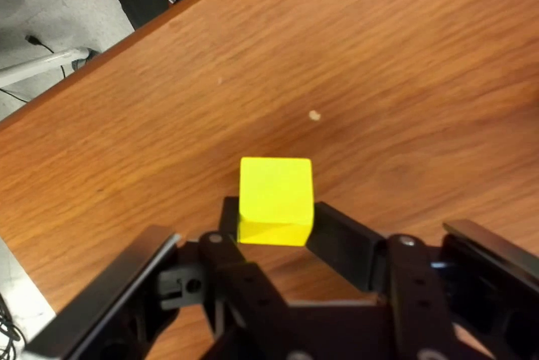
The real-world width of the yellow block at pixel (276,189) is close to 3 cm.
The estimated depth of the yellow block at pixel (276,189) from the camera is 15 cm.
